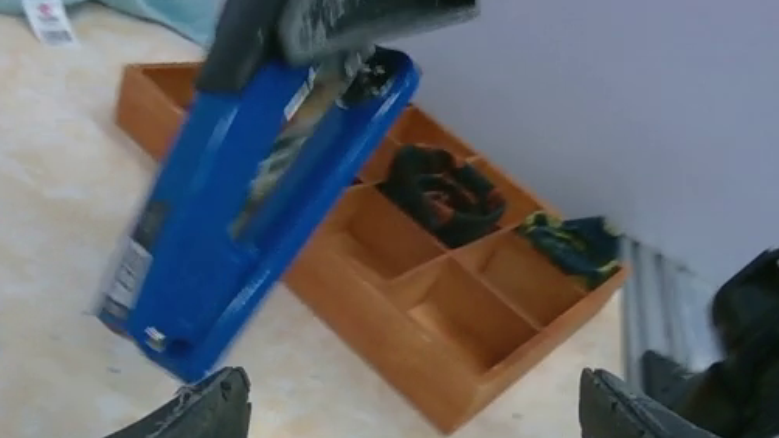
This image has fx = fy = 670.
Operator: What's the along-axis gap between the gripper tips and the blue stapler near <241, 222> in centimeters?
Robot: 8.3
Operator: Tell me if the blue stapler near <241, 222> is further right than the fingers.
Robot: No
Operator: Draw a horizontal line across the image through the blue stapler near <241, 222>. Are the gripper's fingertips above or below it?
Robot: Below
